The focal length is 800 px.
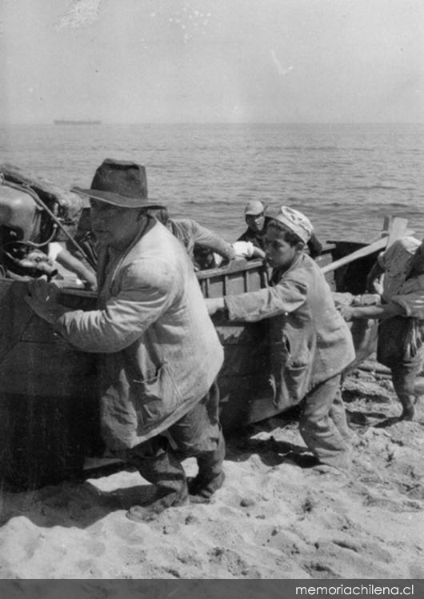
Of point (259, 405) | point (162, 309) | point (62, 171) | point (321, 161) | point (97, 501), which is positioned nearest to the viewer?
point (162, 309)

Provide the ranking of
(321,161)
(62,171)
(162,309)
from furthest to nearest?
(321,161), (62,171), (162,309)

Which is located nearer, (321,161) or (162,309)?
(162,309)

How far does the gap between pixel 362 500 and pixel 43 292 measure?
92.2 inches

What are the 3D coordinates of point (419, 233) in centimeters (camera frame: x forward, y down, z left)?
(2303, -189, -598)

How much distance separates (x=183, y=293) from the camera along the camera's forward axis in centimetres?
420

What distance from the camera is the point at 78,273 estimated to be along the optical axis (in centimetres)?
582

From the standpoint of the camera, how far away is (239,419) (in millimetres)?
5680

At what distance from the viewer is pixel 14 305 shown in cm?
466

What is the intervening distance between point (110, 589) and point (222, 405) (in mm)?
1759

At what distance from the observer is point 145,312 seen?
13.1 feet

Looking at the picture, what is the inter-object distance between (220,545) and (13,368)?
5.29 feet

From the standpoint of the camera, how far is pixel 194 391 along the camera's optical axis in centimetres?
434

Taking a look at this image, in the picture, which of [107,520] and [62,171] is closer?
[107,520]

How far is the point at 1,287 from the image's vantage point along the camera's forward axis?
4.63m

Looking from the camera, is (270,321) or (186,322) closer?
(186,322)

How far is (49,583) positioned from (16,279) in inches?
66.9

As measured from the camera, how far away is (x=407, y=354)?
20.7 feet

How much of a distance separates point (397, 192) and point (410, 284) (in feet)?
95.2

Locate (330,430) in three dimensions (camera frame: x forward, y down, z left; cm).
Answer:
(539, 88, -80)

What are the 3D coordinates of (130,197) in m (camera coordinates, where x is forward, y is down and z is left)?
(4.12, -0.53, 0.42)

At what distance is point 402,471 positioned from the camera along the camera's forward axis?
5.48 meters

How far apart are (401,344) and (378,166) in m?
41.5
